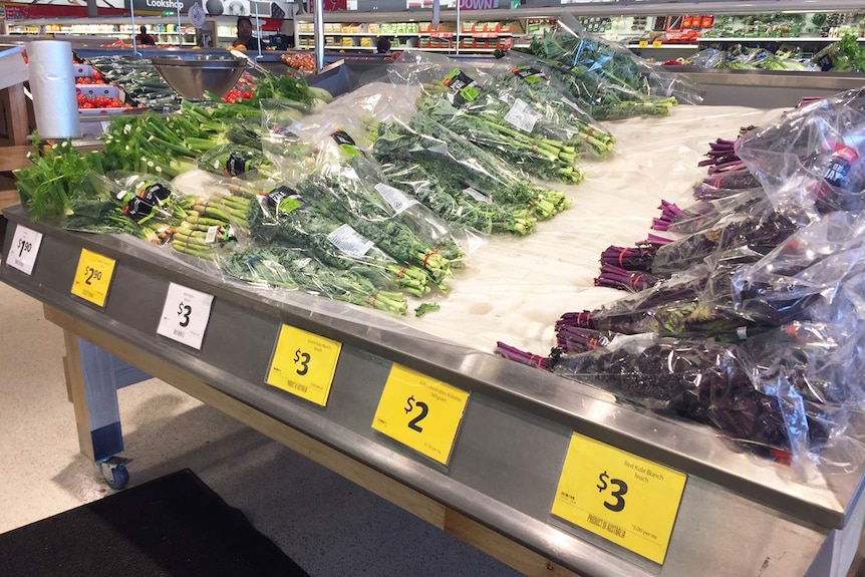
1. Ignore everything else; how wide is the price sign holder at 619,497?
approximately 11.6 cm
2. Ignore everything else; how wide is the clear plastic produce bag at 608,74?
approximately 19.8 cm
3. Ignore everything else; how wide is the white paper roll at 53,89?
approximately 12.0 cm
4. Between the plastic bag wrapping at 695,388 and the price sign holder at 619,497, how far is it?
approximately 17.7 cm
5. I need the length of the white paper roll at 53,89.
approximately 27.0 cm
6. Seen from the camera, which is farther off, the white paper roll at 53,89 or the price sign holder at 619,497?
the white paper roll
